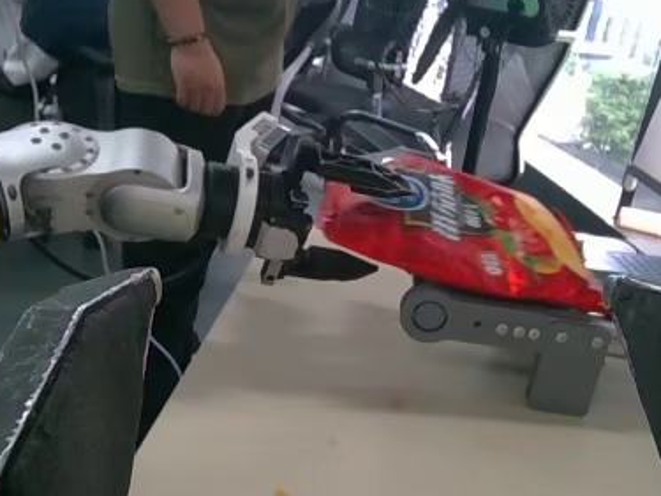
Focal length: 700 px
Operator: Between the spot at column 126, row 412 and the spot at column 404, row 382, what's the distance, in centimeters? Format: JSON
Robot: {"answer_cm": 39.5}
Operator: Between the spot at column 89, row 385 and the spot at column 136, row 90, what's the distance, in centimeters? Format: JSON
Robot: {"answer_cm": 100.0}
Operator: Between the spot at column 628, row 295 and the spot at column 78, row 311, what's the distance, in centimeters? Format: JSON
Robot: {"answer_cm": 7.3}
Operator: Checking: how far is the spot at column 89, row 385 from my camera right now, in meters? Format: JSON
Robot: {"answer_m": 0.074}
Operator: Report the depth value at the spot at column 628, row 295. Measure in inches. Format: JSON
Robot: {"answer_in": 3.9}
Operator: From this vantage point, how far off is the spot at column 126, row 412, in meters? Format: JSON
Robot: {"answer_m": 0.088}
